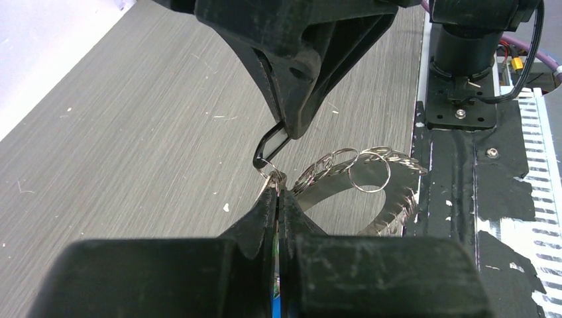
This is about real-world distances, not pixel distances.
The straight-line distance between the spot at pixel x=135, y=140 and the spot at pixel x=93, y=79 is 0.251 m.
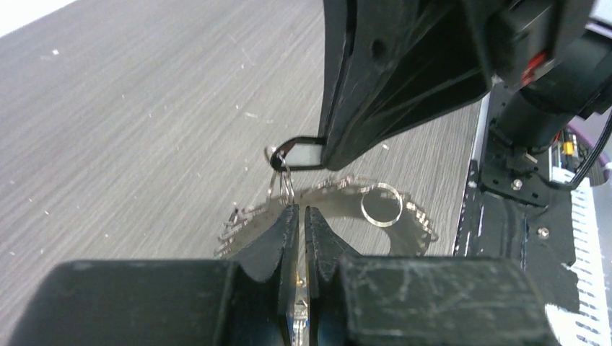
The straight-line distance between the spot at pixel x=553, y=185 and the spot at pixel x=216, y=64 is 0.453 m.
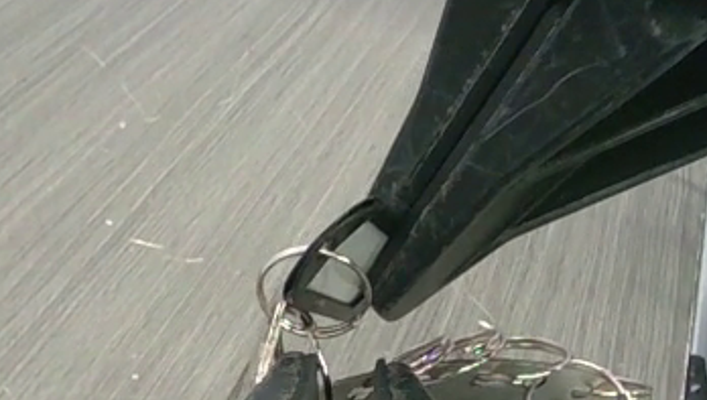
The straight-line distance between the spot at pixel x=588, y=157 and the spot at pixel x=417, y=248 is 0.040 m.
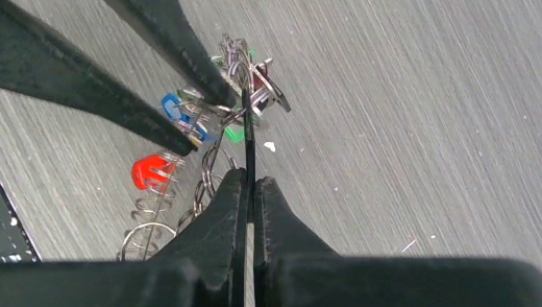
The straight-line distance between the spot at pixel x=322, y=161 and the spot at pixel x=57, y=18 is 0.236 m.
